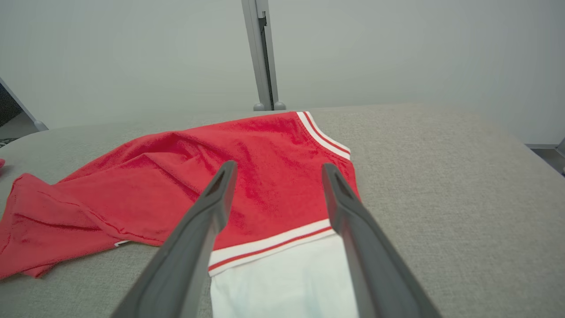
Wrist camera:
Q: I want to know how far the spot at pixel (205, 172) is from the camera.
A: Around 256 mm.
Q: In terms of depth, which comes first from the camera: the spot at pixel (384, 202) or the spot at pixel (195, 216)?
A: The spot at pixel (195, 216).
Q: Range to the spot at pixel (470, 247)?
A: Around 188 mm.
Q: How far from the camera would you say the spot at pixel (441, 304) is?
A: Around 159 mm.
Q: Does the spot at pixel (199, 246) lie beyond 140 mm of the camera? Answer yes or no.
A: No.
